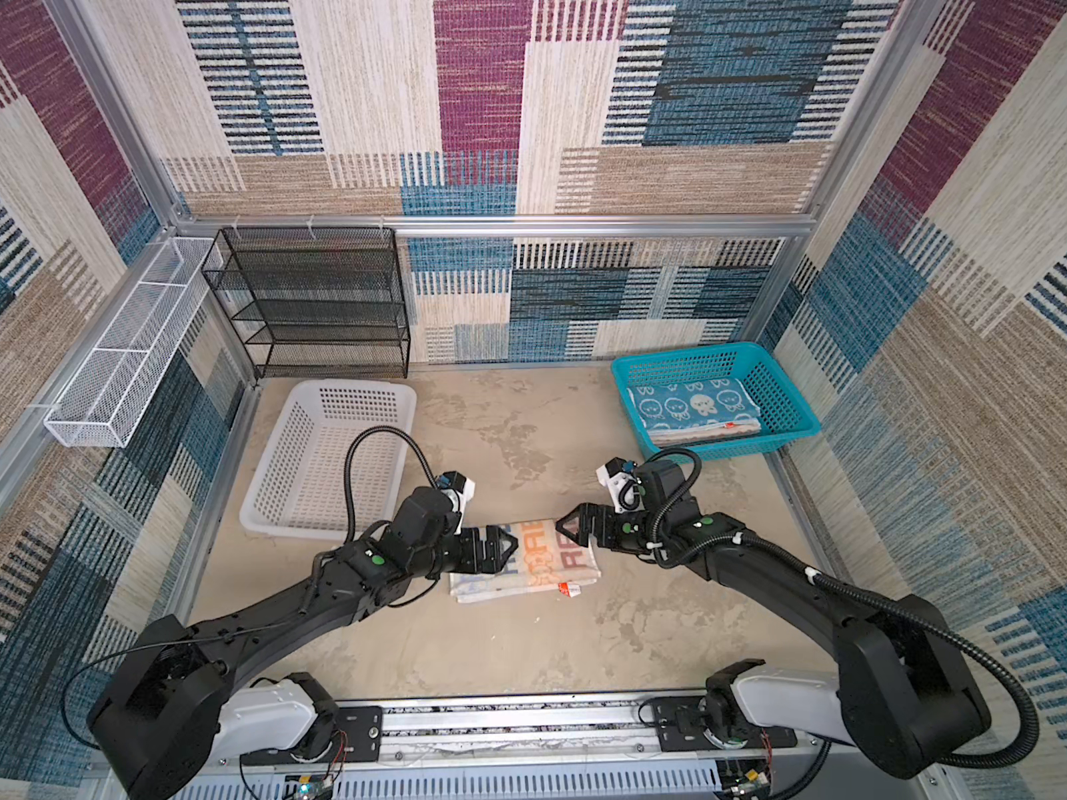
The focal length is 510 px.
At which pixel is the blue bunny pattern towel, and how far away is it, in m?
(701, 408), 1.099 m
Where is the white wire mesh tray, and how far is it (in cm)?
(164, 301), 87.1 cm
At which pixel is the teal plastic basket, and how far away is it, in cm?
(785, 416), 104.3 cm
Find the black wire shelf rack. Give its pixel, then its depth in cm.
(304, 301), 111.9 cm
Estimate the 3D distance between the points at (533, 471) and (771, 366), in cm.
55.8
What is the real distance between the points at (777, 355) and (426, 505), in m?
0.891
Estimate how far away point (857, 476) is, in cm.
88.6
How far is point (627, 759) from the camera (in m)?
0.729
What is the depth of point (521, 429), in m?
1.112
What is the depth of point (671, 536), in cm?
66.3
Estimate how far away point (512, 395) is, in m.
1.180
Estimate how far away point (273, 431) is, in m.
0.987
